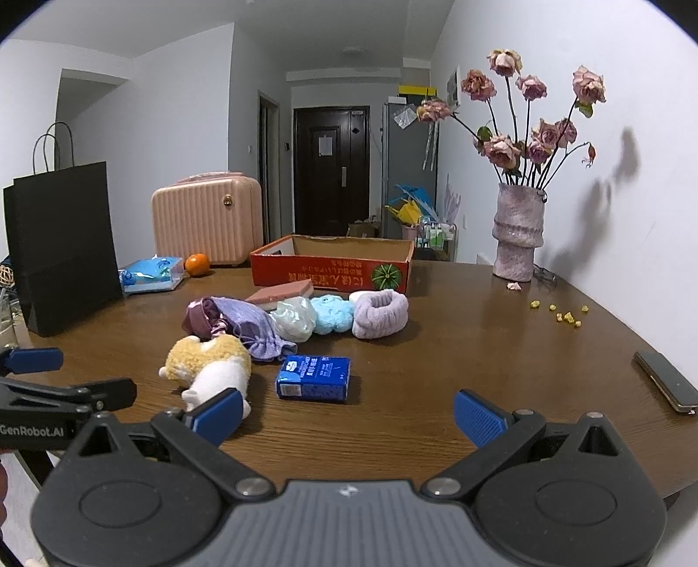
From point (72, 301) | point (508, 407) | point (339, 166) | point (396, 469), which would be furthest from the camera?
point (339, 166)

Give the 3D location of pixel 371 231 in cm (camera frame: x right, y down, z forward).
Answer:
(30.9, -117.7, 449.9)

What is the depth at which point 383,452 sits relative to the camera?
0.891ft

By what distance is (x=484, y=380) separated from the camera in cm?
37.0

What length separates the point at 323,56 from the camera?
3290 mm

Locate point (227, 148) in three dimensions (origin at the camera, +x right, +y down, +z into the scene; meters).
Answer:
(-1.147, -1.564, 2.612)

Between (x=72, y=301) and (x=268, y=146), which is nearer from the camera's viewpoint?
(x=72, y=301)

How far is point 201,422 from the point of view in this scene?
0.095 m

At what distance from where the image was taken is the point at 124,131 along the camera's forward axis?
2503 millimetres

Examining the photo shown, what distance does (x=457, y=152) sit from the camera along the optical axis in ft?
7.064

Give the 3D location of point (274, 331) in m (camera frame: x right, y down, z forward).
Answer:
(-0.102, 0.022, 0.430)

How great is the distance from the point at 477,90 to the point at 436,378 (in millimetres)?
583

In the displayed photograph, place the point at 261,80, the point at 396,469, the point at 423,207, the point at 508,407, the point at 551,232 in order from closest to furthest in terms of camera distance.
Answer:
the point at 396,469 < the point at 508,407 < the point at 551,232 < the point at 423,207 < the point at 261,80

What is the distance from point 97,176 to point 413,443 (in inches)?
31.26

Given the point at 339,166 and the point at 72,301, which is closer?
the point at 72,301

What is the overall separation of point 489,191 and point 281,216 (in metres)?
3.397

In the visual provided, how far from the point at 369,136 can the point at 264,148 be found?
5.560 feet

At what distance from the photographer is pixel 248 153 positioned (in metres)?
3.116

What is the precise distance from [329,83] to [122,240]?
367.9cm

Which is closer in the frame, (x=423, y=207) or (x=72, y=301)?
(x=72, y=301)

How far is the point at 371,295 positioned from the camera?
47.4 centimetres

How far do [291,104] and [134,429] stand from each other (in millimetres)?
5388

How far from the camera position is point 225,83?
7.645ft
